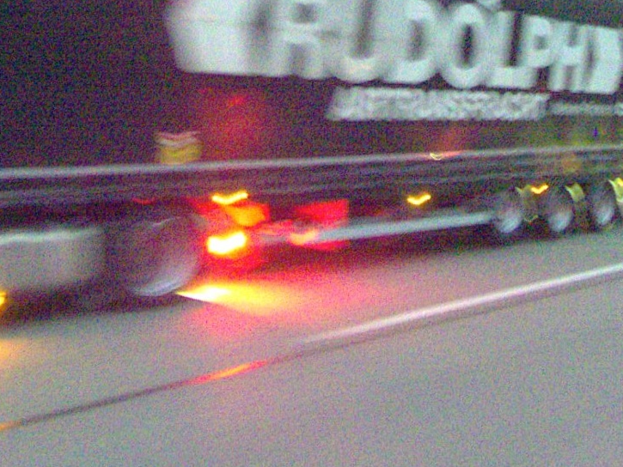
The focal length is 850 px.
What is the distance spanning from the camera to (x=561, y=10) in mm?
11382

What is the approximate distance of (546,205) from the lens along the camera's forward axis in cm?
1193

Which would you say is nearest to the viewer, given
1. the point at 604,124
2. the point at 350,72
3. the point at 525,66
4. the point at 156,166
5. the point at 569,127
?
the point at 156,166

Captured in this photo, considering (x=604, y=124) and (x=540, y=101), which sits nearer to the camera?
(x=540, y=101)

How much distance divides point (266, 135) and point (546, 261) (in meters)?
4.08

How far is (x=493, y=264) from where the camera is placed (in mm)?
9676

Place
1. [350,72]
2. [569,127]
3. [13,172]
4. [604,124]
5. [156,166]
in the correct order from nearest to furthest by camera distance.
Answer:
1. [13,172]
2. [156,166]
3. [350,72]
4. [569,127]
5. [604,124]

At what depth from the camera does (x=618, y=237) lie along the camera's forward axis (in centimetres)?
1231

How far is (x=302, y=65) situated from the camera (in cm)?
799

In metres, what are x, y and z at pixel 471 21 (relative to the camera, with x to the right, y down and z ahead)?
(1.85, -2.39, 10.01)

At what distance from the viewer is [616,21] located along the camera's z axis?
12514 millimetres

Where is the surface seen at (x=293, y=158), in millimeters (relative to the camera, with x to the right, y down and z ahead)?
(-167, -676, 7982)

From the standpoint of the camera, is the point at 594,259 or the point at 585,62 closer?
the point at 594,259

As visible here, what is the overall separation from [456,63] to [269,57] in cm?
295

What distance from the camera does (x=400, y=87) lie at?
9.10 metres

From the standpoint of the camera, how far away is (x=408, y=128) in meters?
9.22

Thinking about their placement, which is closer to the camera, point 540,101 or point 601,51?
point 540,101

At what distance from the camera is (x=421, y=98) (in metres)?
9.36

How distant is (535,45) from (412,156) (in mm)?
2834

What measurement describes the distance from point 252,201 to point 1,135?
3.05m

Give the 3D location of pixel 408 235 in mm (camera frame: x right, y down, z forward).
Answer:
(1057, 6, 9741)

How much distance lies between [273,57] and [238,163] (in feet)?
3.42

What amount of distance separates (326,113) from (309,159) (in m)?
0.48
